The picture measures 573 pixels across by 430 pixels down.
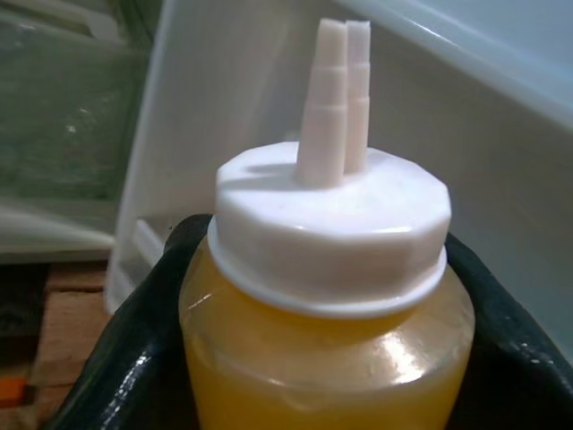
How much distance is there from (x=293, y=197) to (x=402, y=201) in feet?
0.06

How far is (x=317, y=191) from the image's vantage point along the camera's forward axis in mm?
57

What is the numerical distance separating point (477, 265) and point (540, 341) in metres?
0.02

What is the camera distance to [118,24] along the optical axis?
1.251 feet

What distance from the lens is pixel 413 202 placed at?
2.24 inches

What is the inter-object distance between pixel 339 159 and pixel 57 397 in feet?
1.73

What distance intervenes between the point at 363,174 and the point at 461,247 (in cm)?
2.6

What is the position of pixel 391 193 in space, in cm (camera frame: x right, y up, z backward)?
(1.7, 0.3, -5.9)

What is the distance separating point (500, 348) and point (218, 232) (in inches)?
1.92

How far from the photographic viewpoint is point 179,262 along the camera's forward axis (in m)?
0.06

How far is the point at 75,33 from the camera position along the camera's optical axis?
372mm

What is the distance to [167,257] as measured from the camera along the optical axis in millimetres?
64

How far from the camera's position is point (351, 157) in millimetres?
61

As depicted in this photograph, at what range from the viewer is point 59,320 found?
0.41 metres

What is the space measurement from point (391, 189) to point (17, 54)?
451 mm

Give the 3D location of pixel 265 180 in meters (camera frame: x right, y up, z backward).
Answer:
(-0.004, 0.005, -0.060)

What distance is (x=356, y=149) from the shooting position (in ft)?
0.20

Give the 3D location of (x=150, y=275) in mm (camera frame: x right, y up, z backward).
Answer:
(-23, -11, -62)
